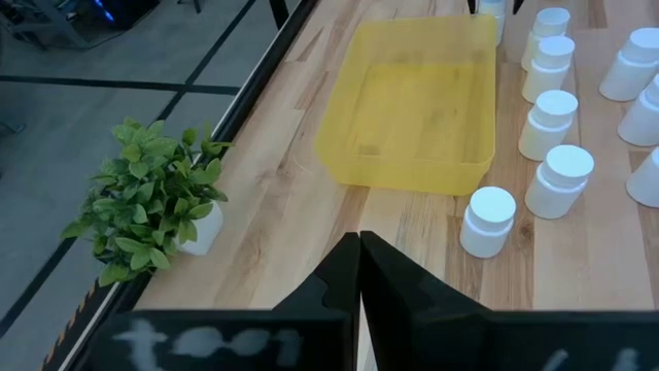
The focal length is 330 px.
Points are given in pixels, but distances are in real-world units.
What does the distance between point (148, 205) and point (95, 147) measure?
1.925 meters

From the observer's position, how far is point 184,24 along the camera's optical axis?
248.0 centimetres

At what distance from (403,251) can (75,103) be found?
259.4cm

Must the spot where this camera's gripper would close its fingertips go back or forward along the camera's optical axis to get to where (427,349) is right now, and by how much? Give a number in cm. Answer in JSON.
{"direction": "back", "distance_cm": 5.9}

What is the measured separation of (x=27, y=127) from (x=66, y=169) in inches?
26.47

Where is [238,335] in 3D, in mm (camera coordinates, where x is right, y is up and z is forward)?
(-10, -15, 34)

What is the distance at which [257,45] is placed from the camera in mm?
2095

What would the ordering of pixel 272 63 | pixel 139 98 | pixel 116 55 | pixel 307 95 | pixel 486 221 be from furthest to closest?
pixel 116 55 > pixel 139 98 > pixel 272 63 > pixel 307 95 > pixel 486 221

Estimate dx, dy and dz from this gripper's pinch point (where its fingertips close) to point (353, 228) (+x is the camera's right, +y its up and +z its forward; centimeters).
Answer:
(1.4, -2.5, 26.5)

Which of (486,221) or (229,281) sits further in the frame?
(229,281)

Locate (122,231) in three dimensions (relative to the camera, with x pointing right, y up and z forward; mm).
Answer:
(-211, -43, 332)

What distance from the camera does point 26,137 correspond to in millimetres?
2054

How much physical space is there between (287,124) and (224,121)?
0.322 ft

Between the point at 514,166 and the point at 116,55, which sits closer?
the point at 514,166

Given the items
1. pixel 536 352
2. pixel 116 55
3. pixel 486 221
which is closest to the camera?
pixel 536 352

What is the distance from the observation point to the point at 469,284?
12.39 inches

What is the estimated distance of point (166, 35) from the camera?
8.010ft

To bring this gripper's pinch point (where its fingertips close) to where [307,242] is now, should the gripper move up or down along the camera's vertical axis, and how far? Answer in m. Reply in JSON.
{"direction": "down", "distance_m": 0.042}

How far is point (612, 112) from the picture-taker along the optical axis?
38.6 centimetres

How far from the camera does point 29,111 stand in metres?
2.220

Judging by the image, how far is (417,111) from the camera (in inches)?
17.82

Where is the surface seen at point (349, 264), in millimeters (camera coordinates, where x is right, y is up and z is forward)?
(4, -18, 79)

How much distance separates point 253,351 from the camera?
0.035 m

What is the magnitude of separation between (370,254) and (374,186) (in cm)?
31.0

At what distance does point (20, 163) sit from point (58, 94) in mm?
630

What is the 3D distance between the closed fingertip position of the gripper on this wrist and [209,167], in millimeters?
258
